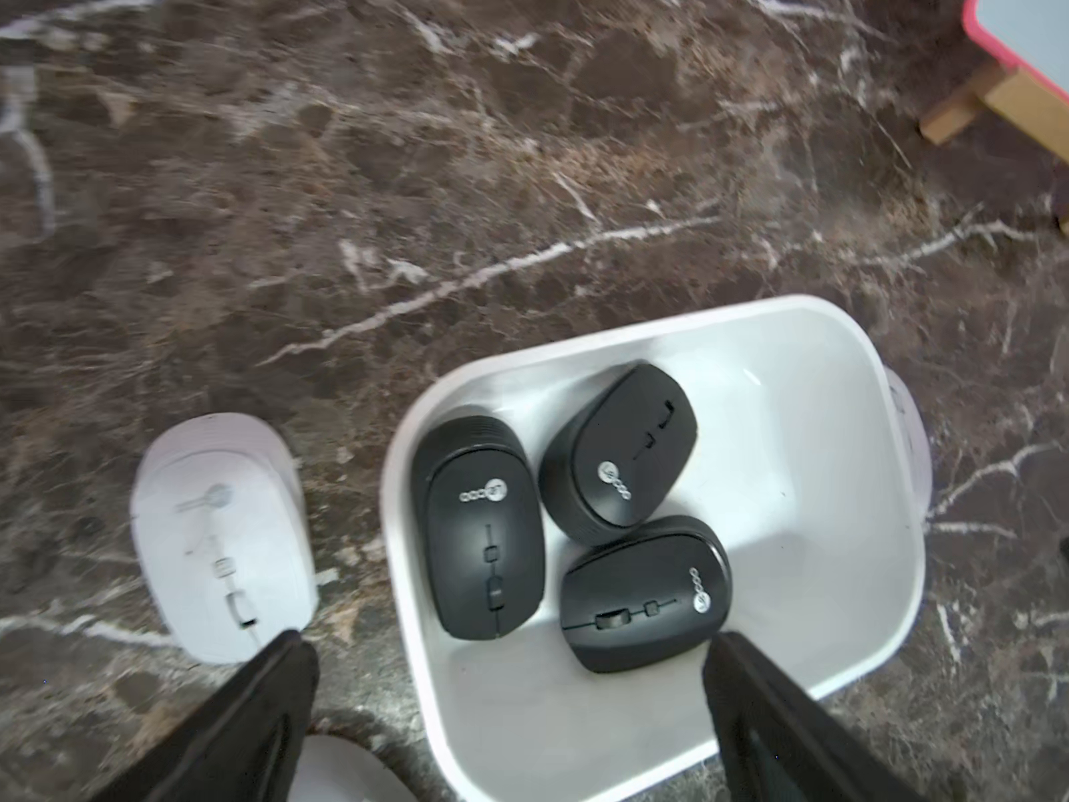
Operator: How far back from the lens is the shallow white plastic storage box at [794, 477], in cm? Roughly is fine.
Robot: It's 27 centimetres away.
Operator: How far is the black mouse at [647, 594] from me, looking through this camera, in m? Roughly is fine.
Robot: The depth is 0.21 metres.
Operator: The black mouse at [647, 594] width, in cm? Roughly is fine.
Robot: 6 centimetres or so.
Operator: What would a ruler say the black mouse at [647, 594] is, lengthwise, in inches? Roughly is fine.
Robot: around 3 inches
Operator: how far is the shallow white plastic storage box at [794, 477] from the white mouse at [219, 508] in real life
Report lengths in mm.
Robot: Approximately 299 millimetres.
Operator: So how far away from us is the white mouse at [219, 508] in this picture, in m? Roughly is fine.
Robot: It's 0.18 metres away.
